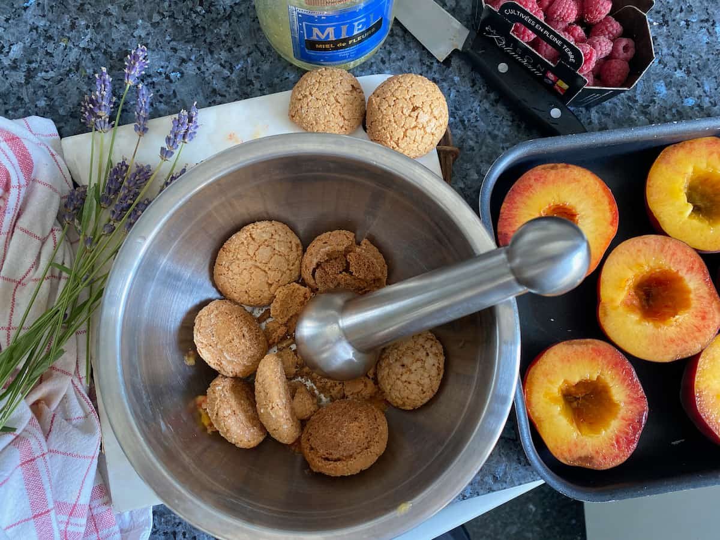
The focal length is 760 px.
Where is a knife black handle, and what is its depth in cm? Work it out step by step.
Pixel: (521, 89)
Edges: (467, 41), (583, 132)
Size in the image = sqrt((583 - 467)^2 + (132 - 41)^2) = 147 px
True size: about 9.3 cm
Depth = focal length * true size / size in the image = 760 * 9.3 / 147 = 48.1 cm
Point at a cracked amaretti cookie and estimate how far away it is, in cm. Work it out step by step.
Pixel: (258, 263)
Edges: (220, 291), (294, 233)
Size in the image = sqrt((294 - 220)^2 + (291 - 233)^2) = 94 px
True size: about 5.4 cm
Depth = focal length * true size / size in the image = 760 * 5.4 / 94 = 43.7 cm
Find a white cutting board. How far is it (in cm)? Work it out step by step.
Pixel: (198, 150)
Edges: (115, 507), (230, 104)
Size in the image = sqrt((230 - 115)^2 + (507 - 104)^2) = 419 px
True size: about 25.7 cm
Depth = focal length * true size / size in the image = 760 * 25.7 / 419 = 46.6 cm
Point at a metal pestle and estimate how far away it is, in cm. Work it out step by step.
Pixel: (438, 297)
Edges: (297, 349), (587, 241)
Size in the image = sqrt((587 - 297)^2 + (349 - 241)^2) = 309 px
True size: about 14.3 cm
Depth = focal length * true size / size in the image = 760 * 14.3 / 309 = 35.2 cm
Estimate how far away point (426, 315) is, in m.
0.359
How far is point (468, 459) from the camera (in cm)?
36.3
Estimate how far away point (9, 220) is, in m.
0.440
